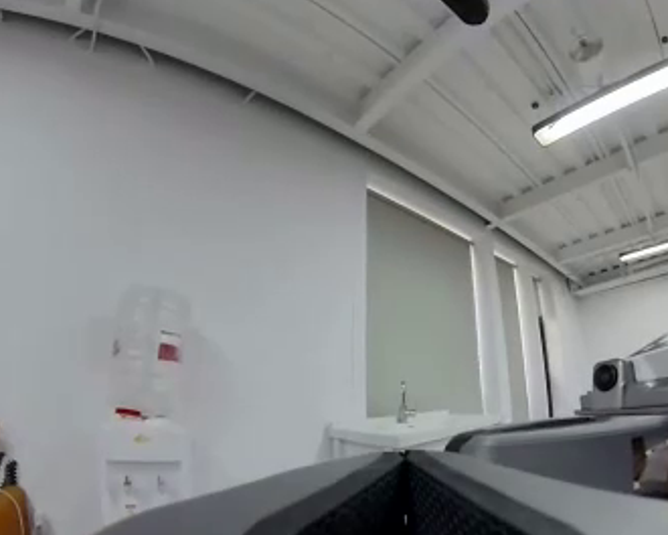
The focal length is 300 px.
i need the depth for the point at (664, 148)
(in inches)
62.7 in from the camera.

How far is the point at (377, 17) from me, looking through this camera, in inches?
Looks like 60.3 in.

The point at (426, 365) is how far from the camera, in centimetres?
Approximately 215.6 cm.

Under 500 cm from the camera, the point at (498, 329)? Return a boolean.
True

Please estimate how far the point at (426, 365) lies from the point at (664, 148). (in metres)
About 2.824 m apart.

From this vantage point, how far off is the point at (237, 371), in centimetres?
The camera is 141.2 cm from the point at (237, 371).

